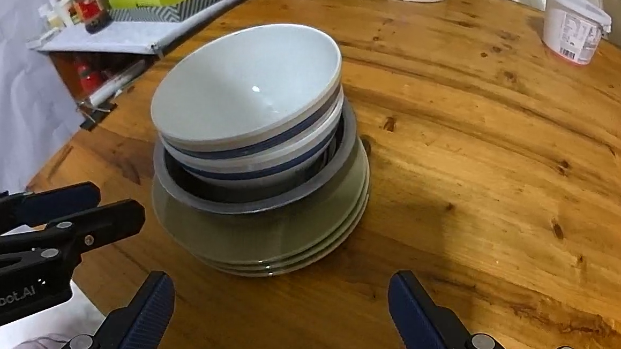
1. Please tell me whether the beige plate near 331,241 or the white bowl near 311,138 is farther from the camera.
The beige plate is more distant.
